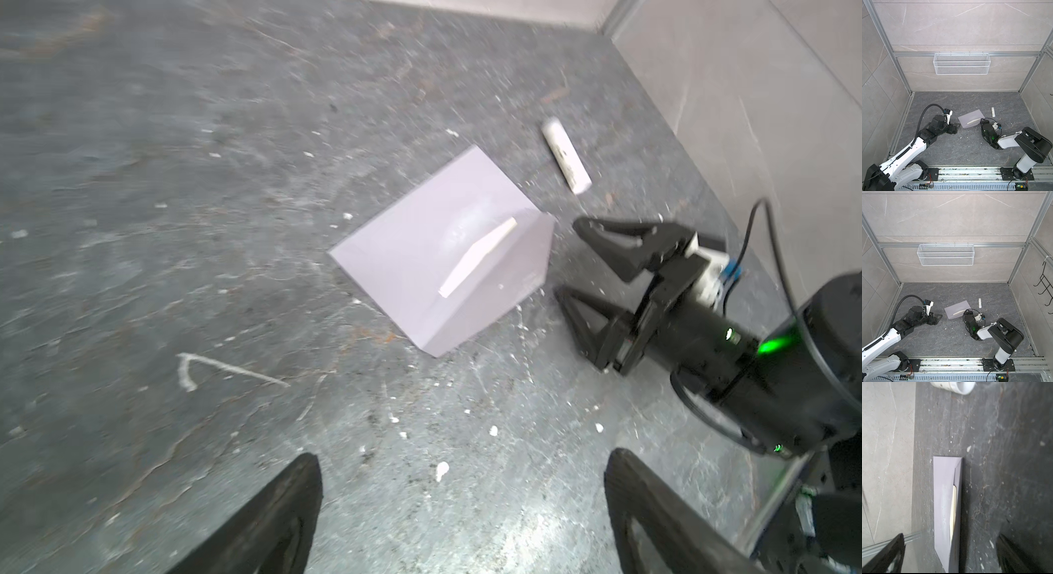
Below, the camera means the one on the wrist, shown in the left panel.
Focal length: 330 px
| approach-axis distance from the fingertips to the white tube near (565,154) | 39.4 cm |
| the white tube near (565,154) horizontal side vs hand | right |
